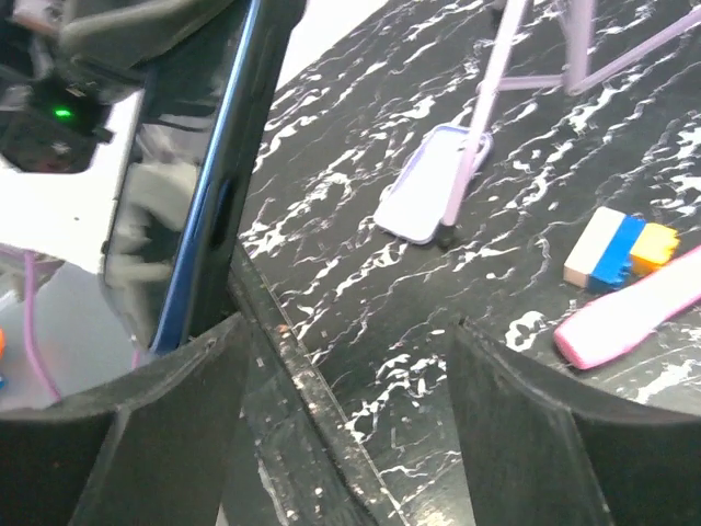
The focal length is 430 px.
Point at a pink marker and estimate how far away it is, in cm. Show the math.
Location: (615, 322)
Edge pixels: (624, 288), (648, 334)
Size in pixels = sqrt((648 - 624)**2 + (334 - 288)**2) = 52 px
Actual size ~ 3.7 cm
Depth = focal length * actual size / size in pixels = 430 * 3.7 / 52 = 30.6 cm
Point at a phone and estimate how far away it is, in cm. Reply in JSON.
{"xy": [210, 88], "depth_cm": 12.3}
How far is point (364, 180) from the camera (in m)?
0.534
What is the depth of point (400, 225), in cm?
48.0
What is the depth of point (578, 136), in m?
0.448
